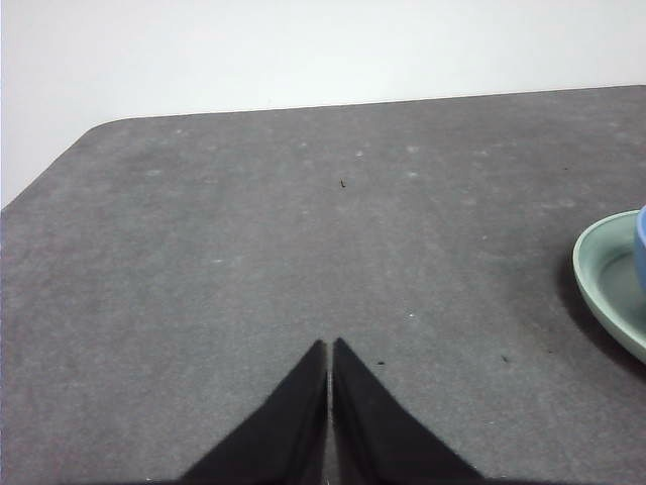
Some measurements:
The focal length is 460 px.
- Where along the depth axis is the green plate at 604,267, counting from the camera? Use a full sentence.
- The camera is separated from the green plate at 604,267 by 324 mm.
